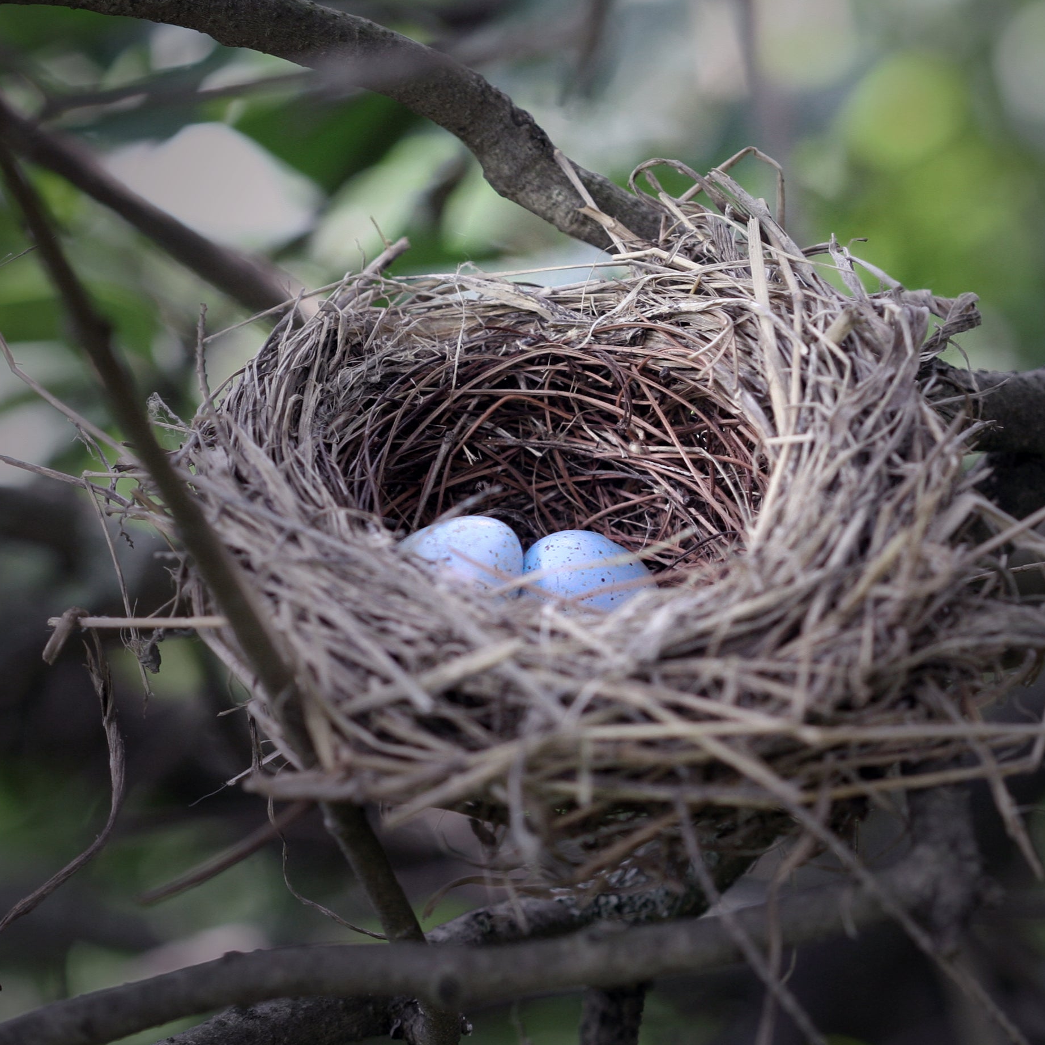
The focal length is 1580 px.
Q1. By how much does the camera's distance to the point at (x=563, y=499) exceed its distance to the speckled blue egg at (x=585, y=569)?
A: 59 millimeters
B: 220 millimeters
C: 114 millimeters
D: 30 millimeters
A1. A

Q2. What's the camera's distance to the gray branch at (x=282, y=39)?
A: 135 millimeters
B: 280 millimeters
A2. B

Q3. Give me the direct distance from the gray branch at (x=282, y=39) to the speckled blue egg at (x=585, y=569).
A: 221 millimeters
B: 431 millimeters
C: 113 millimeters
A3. C

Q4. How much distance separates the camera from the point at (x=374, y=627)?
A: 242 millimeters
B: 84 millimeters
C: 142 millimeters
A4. A

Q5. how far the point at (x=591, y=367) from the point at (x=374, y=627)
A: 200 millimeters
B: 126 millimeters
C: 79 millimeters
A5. B

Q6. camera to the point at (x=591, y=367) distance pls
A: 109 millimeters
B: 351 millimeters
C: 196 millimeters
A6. B

